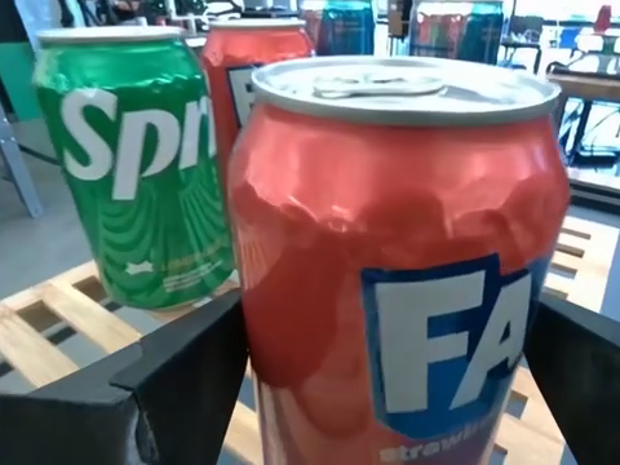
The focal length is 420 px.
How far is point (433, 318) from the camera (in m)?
0.072
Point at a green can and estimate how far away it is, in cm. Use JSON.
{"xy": [119, 78], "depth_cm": 15.4}
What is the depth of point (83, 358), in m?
0.170
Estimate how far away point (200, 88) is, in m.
0.176
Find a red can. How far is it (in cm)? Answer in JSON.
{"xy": [398, 182], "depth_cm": 6.5}
